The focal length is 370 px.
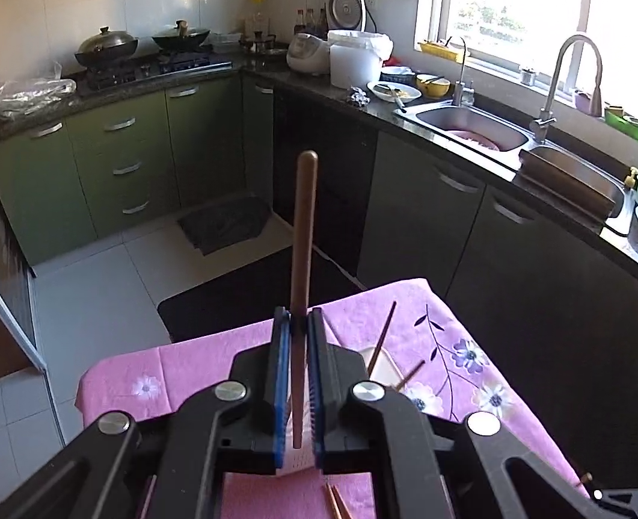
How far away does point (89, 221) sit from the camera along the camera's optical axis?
1538 mm

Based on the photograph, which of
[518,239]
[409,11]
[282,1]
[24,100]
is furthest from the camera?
[282,1]

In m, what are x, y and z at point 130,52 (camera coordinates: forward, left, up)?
(1.361, 0.875, 0.956)

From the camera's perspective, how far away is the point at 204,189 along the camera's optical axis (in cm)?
188.9

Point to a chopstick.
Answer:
(303,244)

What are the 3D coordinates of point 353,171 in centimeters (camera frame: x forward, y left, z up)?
(130.3, -12.5, 31.3)

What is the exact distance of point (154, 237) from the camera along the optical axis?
1799 mm

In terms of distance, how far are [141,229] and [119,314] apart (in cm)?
58.1

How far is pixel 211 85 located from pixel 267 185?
0.585 m

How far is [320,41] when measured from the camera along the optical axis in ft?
4.371

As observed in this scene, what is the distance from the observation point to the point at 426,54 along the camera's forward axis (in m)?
1.418

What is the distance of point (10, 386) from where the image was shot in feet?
3.373

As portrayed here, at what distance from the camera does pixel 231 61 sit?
163.0 centimetres

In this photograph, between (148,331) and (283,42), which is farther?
(283,42)

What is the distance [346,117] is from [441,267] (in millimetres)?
599

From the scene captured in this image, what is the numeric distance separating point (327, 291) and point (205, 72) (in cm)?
114.1

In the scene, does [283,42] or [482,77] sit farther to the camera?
[283,42]

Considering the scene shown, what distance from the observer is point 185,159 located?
5.581 ft
